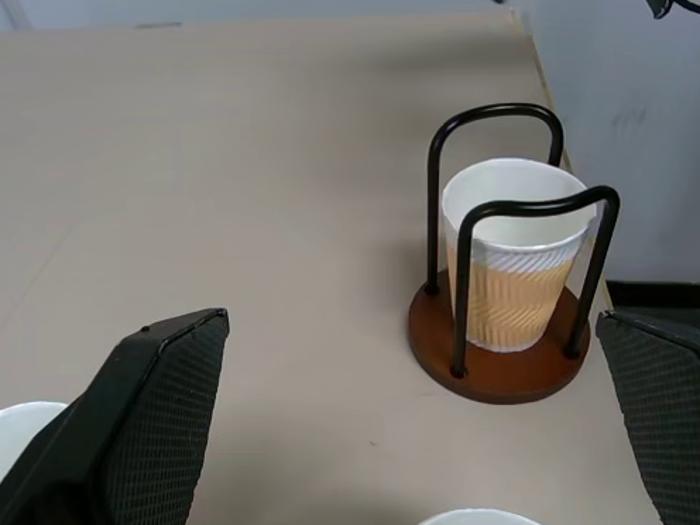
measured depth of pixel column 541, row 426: 10.7 inches
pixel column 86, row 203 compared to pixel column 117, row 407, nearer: Pixel column 117, row 407
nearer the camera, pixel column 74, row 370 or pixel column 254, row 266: Pixel column 74, row 370
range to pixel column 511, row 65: 22.3 inches
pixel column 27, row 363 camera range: 13.2 inches
